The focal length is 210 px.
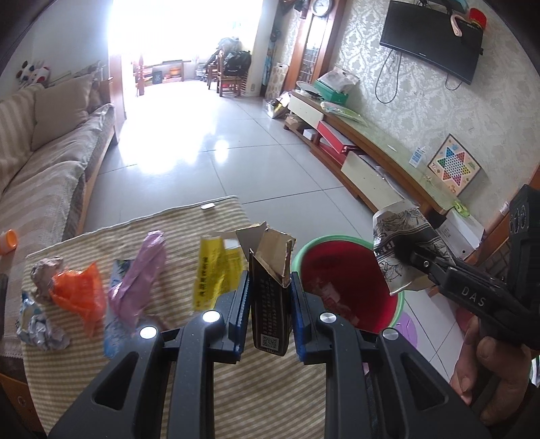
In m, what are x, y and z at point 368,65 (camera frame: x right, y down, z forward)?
(0.792, -1.316, 1.149)

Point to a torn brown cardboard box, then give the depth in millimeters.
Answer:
(270, 304), 101 millimeters

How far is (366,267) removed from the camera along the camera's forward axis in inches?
17.61

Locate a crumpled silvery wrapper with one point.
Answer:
(36, 330)

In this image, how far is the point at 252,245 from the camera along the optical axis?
119 mm

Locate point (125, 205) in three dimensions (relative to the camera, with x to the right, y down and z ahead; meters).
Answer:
(-0.782, -0.118, 0.918)

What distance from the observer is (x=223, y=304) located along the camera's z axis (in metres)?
0.090

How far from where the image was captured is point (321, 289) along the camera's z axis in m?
0.486

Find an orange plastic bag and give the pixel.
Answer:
[79,297]

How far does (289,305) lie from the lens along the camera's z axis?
0.100 metres

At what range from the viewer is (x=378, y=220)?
0.575 ft

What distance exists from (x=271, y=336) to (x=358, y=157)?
4.176ft

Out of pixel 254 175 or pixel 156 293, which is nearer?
pixel 156 293

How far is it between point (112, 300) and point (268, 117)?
2.261 metres

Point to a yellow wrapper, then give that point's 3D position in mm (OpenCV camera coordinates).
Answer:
[211, 269], at (-79, 57, 269)

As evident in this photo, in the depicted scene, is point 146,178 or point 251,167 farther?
point 251,167

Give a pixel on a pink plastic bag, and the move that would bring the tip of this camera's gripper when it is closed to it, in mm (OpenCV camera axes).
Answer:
(141,273), offset (-155, 20, 81)

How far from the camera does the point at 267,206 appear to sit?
3.591 ft

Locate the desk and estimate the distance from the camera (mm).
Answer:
(259, 396), 199 mm

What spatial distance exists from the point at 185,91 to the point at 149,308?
3316 mm

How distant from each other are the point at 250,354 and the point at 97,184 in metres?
1.391

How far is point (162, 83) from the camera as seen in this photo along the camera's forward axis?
115.24 inches

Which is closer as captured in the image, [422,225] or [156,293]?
[422,225]
